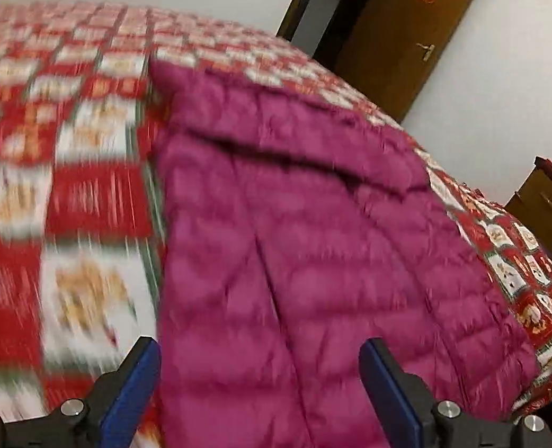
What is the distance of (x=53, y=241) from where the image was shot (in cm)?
18.3

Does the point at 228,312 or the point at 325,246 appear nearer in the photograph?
the point at 228,312

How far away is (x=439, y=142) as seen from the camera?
2.108 meters

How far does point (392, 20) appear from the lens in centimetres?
223.2

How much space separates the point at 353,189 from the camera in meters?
0.374

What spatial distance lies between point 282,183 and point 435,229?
0.222 metres

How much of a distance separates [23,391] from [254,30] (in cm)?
141.1

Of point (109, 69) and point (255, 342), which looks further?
point (109, 69)

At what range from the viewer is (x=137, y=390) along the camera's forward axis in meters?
0.082

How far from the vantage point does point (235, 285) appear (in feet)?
0.674

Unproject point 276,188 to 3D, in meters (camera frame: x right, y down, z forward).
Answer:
(0.000, -0.033, 0.305)

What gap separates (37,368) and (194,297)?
101 mm

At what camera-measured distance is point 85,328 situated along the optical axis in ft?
0.500

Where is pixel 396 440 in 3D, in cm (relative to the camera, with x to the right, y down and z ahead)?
(3.4, 5.8, 7.0)

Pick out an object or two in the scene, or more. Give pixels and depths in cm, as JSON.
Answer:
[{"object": "brown door", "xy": [409, 23], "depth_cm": 208.8}]

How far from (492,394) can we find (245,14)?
8.161ft

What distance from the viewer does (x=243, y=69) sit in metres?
0.656

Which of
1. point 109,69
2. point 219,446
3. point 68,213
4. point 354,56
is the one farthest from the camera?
point 354,56
